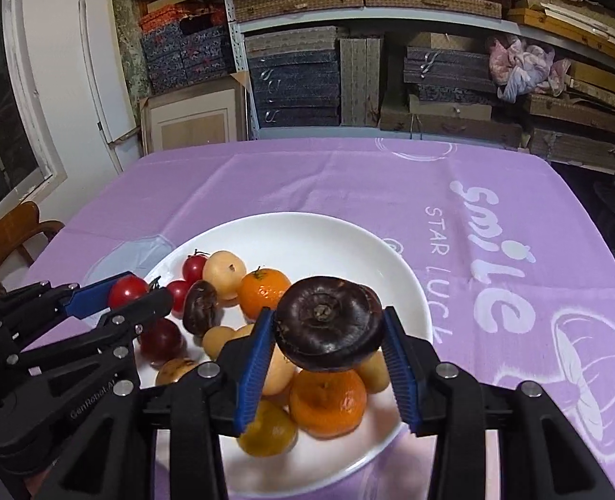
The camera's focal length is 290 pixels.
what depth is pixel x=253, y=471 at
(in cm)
Somewhere near 14.8 centimetres.
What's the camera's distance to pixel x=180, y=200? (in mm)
Pixel x=180, y=200 sits about 447 millimetres away.
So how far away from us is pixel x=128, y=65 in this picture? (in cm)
That's 111.8 centimetres.
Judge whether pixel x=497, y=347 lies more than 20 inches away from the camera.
no
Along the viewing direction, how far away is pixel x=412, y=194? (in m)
0.374 metres from the camera.
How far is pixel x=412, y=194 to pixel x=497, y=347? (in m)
Just about 0.238 metres.
